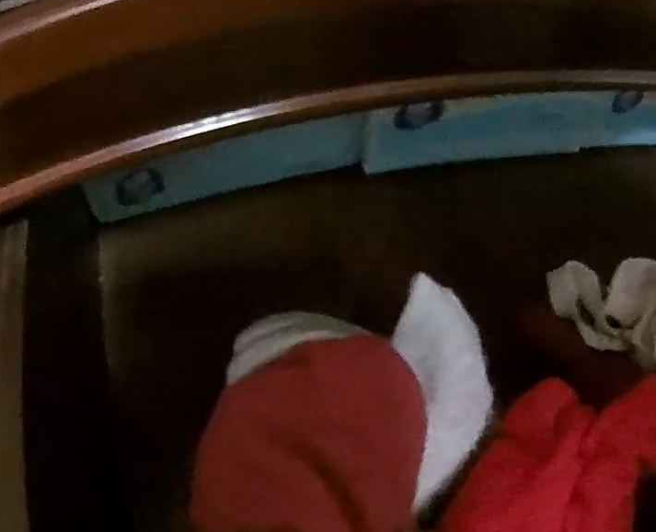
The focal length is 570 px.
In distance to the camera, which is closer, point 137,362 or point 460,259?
point 137,362

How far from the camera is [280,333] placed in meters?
0.15

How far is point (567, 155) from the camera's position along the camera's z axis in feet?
0.97

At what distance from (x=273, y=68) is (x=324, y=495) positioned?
0.10 meters

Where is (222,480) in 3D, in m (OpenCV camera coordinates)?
(-0.023, 0.045, 0.111)

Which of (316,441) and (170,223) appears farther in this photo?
(170,223)

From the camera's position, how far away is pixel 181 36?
11.7 cm

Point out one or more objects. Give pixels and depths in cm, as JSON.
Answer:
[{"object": "bright red garment", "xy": [552, 494], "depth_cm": 11.0}, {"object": "dark red garment", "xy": [313, 485], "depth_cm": 10.2}, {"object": "open drawer", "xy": [46, 430], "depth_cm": 12.5}, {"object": "white sock", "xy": [451, 375], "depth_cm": 14.5}]

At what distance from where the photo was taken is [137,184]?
25.0 cm

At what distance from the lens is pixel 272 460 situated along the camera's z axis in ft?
0.36

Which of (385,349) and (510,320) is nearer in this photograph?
(385,349)

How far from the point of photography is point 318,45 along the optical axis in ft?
0.44

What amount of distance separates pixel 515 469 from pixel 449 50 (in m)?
0.11

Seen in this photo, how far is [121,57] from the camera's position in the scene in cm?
11.6

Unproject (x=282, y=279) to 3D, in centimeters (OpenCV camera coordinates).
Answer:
(-1.9, 0.6, 23.6)

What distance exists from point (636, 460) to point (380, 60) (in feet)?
0.40

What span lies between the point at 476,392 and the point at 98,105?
0.397ft

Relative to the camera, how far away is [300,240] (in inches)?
9.87
